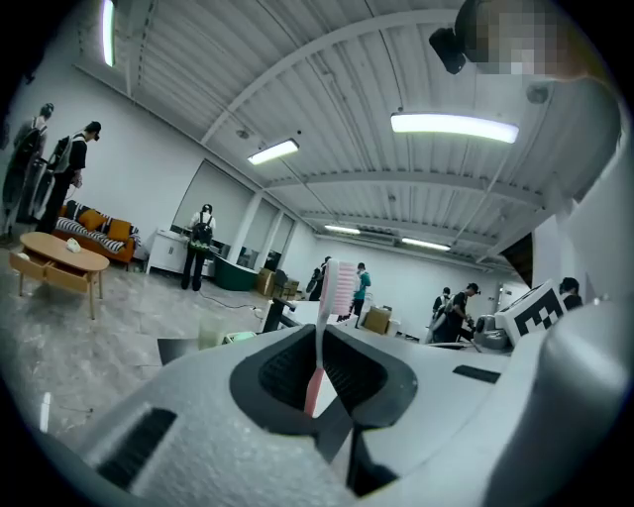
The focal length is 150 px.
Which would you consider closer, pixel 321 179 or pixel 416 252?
pixel 321 179

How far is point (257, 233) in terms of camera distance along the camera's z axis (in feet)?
13.658

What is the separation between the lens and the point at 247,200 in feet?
12.095

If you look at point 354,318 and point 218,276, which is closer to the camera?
point 354,318

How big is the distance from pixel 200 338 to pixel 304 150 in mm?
2688

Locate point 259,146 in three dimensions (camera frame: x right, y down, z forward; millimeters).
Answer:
(-1042, -1932, 2279)

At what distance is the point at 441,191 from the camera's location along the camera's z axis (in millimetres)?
1891

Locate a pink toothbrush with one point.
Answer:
[333,296]

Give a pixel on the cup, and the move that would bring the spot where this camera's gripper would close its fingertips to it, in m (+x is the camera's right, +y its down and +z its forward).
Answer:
(210, 330), offset (-0.280, 0.148, 0.200)

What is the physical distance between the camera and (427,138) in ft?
4.010

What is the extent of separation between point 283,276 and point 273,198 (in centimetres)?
234.1

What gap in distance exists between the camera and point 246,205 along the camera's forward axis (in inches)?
145.70

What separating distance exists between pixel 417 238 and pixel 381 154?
2.910 metres

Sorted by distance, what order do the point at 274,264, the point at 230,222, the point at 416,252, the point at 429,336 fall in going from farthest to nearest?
the point at 274,264, the point at 416,252, the point at 230,222, the point at 429,336

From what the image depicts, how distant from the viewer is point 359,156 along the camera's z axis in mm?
1957

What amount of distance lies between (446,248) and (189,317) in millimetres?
4829

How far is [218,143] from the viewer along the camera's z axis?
2.386m

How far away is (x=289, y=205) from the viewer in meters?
4.549

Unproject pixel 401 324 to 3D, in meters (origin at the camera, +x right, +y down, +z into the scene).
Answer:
(2.529, 2.152, 3.819)
